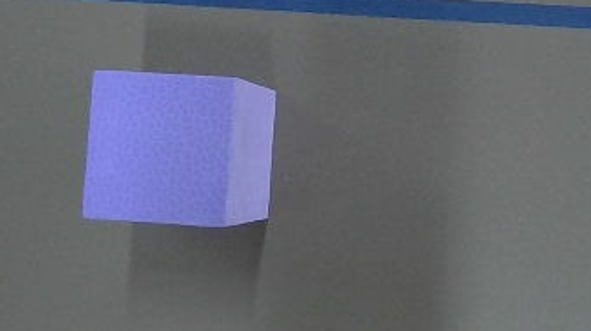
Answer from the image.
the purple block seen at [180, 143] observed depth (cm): 32.6
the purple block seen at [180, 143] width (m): 0.078
